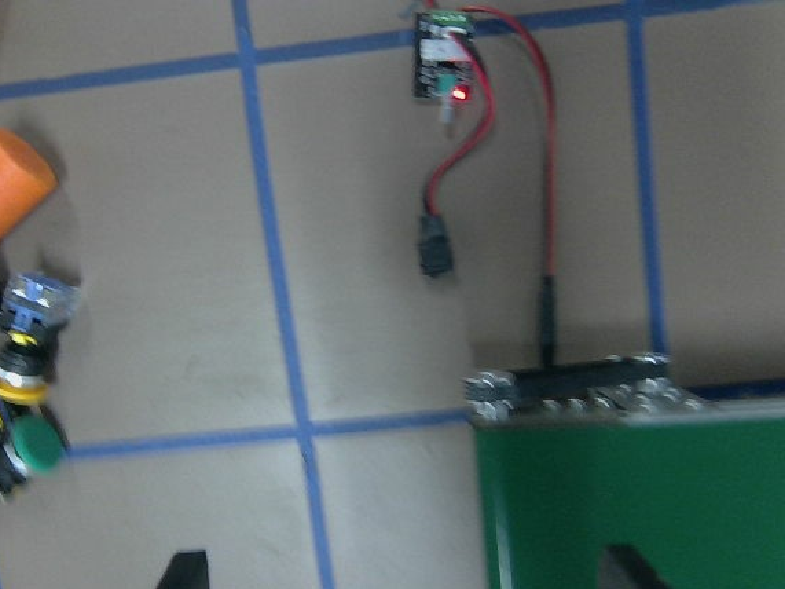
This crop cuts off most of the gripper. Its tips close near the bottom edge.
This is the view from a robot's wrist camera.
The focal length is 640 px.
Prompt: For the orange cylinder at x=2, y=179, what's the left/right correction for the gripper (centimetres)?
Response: left by 22.7 cm

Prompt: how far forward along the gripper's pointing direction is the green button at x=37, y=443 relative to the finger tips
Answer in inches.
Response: 10.3 in

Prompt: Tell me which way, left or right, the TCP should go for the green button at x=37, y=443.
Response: left

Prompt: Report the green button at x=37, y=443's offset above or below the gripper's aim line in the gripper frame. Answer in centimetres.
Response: down by 4.7 cm

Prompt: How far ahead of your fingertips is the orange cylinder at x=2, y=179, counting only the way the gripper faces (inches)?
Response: 9.6 in

